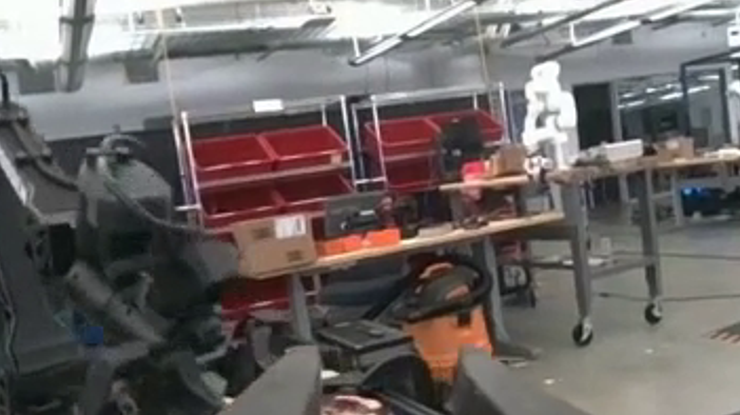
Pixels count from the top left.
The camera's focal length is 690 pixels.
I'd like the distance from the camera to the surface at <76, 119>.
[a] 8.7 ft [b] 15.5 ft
[b] 15.5 ft
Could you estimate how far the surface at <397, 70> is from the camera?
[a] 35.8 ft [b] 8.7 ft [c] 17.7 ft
[c] 17.7 ft
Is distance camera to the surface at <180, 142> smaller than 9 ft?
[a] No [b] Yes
[a] No
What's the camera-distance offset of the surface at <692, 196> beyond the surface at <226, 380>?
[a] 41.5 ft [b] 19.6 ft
[b] 19.6 ft
